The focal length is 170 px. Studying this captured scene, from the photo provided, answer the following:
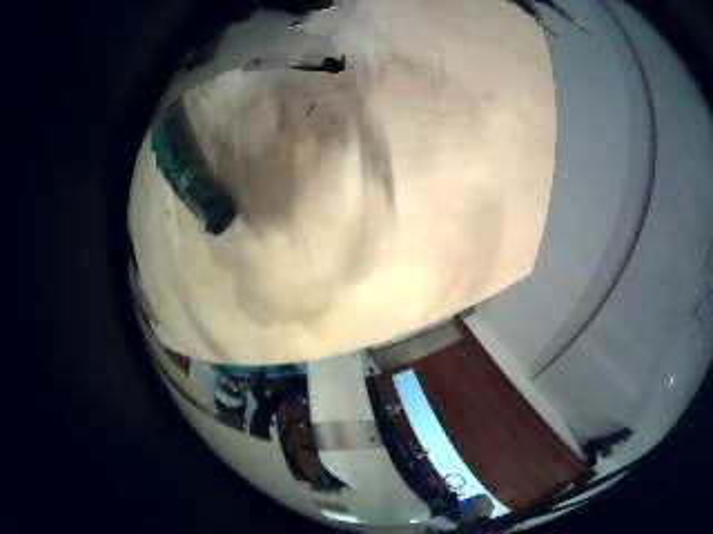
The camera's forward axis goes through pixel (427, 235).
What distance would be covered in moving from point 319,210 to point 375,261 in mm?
62

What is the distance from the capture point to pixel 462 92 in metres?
0.109

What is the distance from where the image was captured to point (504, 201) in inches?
6.91

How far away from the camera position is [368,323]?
167mm

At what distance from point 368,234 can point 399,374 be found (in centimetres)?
154.4

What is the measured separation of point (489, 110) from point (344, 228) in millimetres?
160

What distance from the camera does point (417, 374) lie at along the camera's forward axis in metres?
1.126

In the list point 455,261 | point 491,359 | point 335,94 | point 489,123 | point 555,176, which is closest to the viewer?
point 335,94

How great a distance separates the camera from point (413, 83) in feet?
0.307

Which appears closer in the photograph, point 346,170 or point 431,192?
point 346,170

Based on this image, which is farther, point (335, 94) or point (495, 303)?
point (495, 303)

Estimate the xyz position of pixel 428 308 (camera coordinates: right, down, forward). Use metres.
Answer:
(0.001, 0.090, 0.196)

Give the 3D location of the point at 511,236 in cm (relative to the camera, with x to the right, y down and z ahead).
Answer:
(11.0, 0.2, 20.6)

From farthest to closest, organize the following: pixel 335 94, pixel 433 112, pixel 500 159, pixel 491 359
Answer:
pixel 491 359 → pixel 500 159 → pixel 433 112 → pixel 335 94

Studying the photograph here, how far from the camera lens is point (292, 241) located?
10.4 cm

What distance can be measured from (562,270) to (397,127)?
83.2 cm

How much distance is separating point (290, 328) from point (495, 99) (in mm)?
306

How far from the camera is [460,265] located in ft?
0.612

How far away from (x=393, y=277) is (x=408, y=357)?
5.180ft

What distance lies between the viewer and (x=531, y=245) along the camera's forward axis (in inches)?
9.45

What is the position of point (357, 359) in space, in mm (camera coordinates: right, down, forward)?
(-116, 205, 222)

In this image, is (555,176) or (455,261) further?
(555,176)

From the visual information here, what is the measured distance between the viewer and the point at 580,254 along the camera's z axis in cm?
51.8
